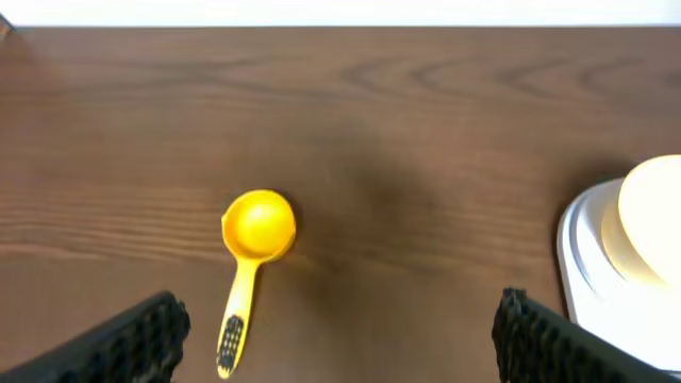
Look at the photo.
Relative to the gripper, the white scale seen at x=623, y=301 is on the right.
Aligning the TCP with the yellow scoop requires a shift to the left.
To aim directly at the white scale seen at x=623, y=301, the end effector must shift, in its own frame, down.
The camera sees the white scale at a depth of 0.259m.
